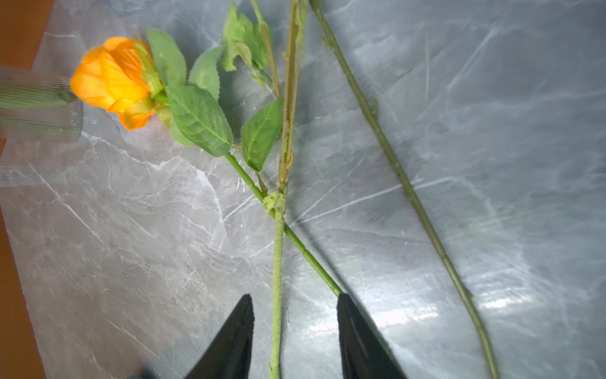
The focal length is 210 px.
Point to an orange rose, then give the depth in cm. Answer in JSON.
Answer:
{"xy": [111, 78], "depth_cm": 17.4}

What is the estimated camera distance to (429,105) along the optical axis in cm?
11.4

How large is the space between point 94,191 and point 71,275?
18.8 centimetres

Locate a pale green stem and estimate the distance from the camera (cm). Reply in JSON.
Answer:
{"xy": [278, 262], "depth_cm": 15.7}

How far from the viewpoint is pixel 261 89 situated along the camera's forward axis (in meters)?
0.161

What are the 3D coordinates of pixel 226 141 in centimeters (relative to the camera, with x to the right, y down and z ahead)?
(-5.2, -3.0, 16.0)

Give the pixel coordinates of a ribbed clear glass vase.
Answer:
[39, 108]

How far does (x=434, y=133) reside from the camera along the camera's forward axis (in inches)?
4.49

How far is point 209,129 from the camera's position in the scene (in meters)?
0.159

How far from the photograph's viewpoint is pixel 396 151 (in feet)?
0.403

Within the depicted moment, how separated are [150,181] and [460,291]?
0.285m

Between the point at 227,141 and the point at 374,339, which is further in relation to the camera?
the point at 227,141

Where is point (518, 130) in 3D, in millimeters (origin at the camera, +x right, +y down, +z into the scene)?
(104, -23, 99)

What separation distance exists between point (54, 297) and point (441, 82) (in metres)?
0.690

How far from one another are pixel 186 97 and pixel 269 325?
0.182m

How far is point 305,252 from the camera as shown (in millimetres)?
144

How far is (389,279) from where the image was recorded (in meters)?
0.131

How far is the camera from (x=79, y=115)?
0.966ft

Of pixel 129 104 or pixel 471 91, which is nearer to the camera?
pixel 471 91

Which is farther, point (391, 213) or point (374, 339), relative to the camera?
point (391, 213)
